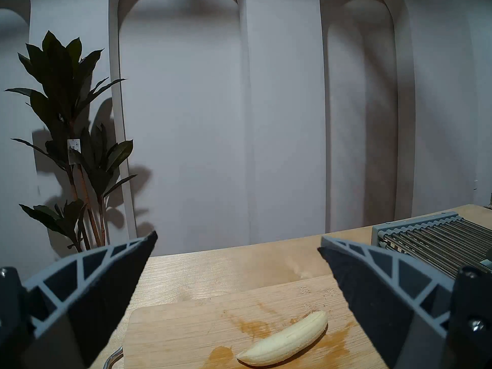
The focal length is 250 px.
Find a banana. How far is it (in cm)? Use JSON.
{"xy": [286, 342], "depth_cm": 25.6}
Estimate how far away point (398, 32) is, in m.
1.78
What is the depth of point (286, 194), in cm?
161.4
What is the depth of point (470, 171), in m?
2.00
